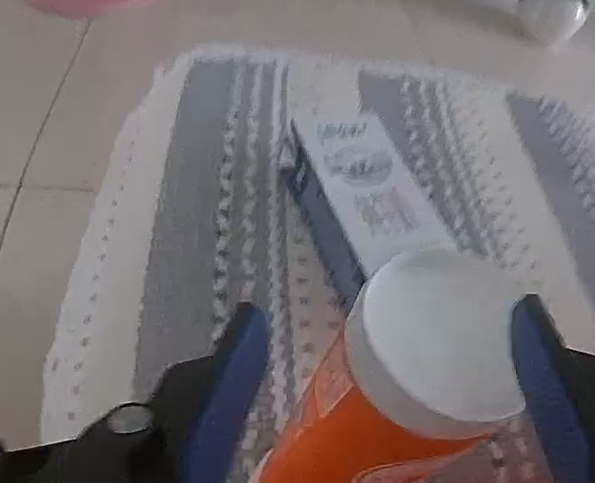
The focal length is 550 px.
As far as I can tell, the plant pot at (559, 5) is 122.2 centimeters from the camera.
In the depth comparison of the spot at (169, 183) and the upturned orange paper cup at (382, 415), the closer one is the upturned orange paper cup at (382, 415).
The spot at (408, 333) lies at roughly 12.3 centimeters from the camera.
The direct distance between the plant pot at (559, 5) and the upturned orange paper cup at (382, 415) works out to 144.3 centimeters.
The camera sees the spot at (584, 54) at a depth of 137.2 centimeters.
Of the spot at (1, 48) and the spot at (342, 16), the more distant from the viewpoint is the spot at (342, 16).
Measured point to point, the spot at (169, 183) and the spot at (102, 408) are 13.2 centimeters apart.
